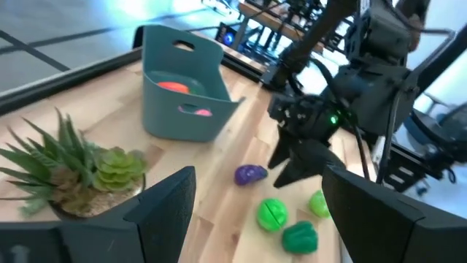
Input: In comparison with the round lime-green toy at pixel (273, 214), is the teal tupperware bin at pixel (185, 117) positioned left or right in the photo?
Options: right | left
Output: left
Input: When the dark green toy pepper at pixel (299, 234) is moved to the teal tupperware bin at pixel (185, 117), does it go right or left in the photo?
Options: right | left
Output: left
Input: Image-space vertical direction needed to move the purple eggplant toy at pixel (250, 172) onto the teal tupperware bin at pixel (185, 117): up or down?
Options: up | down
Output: up
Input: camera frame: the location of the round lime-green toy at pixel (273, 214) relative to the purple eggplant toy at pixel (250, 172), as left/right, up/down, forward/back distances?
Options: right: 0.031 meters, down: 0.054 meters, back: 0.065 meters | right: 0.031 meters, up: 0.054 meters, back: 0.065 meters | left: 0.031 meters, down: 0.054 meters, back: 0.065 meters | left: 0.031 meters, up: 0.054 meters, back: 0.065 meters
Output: right: 0.031 meters, down: 0.054 meters, back: 0.065 meters
